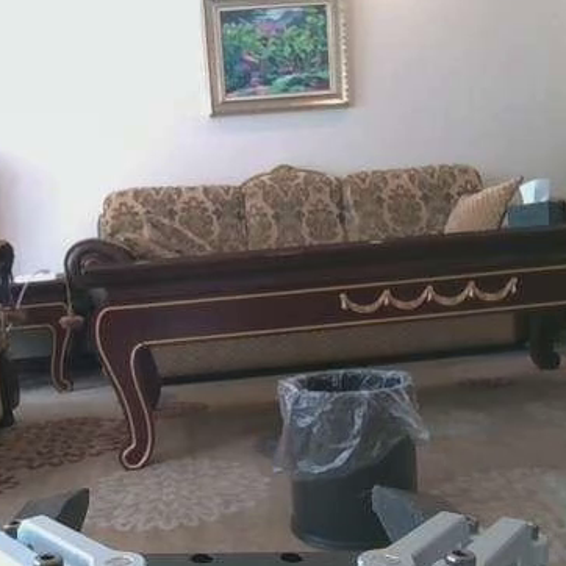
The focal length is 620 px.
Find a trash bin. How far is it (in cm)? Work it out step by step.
Location: (352, 424)
Edge pixels: (277, 455), (415, 461)
Size in pixels = sqrt((415 - 277)^2 + (461 - 455)^2) = 138 px
Actual size ≈ 22.0 cm
Depth = focal length * actual size / size in pixels = 620 * 22.0 / 138 = 98.8 cm
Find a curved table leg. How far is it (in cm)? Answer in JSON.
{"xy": [544, 325], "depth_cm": 229.2}
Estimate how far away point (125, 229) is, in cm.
317.5
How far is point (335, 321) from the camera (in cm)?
147.0
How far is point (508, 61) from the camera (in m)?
3.506
